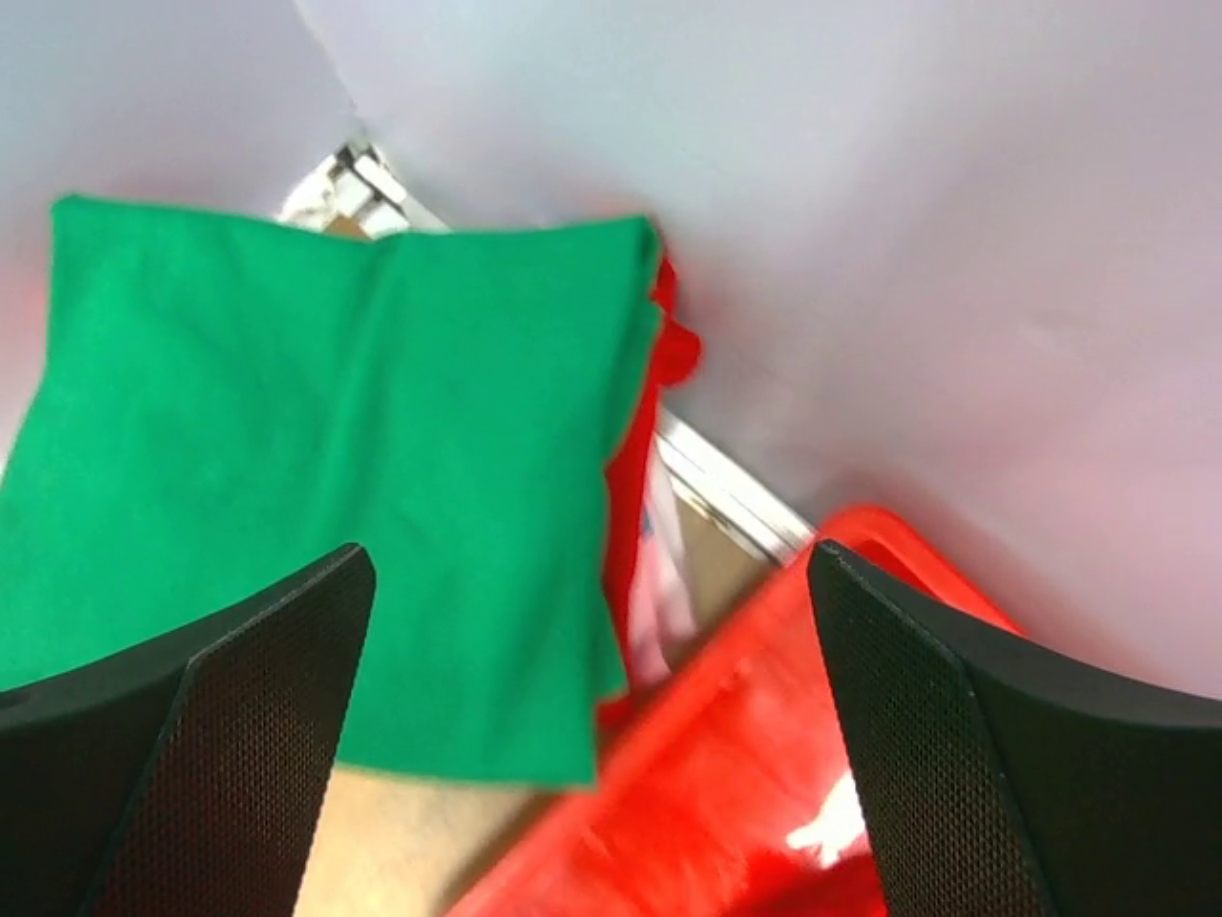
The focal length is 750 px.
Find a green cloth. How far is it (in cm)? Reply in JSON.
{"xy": [264, 396], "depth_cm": 29.7}
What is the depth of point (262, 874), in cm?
10.5
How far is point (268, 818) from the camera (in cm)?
10.6
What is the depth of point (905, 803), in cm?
10.3
